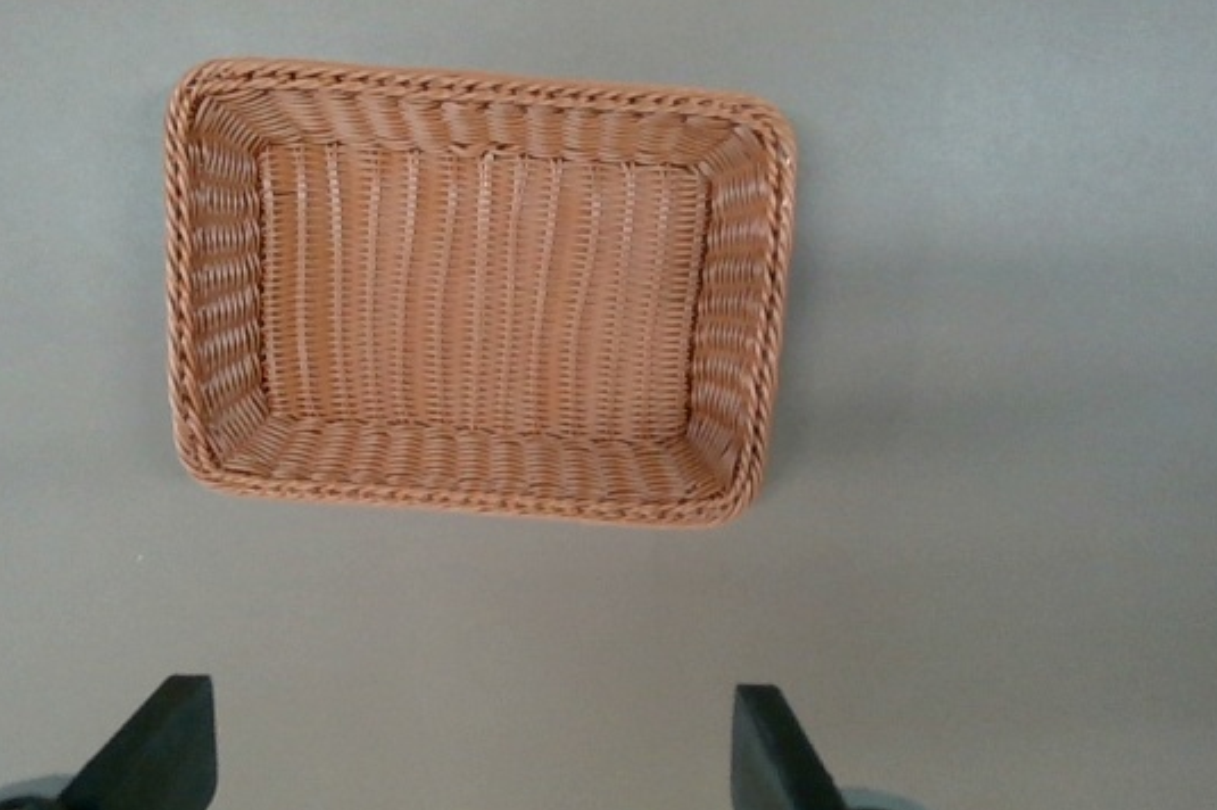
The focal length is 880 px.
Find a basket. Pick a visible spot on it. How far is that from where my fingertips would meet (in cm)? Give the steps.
Where the fingertips would meet: at (475, 732), depth ≈ 16.4 cm
Basket: at (469, 292), depth ≈ 55.1 cm
Ahead = object depth - fingertip depth = 55.1 - 16.4 = 38.7 cm
Right of the fingertips ≈ -2.7 cm
Down from the fingertips ≈ -12.9 cm
Straight-line distance = sqrt(ahead^2 + right^2 + down^2) = sqrt(38.7^2 + (-2.7)^2 + (-12.9)^2) = 40.9 cm
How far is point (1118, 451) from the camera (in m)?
0.574
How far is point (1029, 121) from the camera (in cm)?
53.2
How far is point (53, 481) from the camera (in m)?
0.583
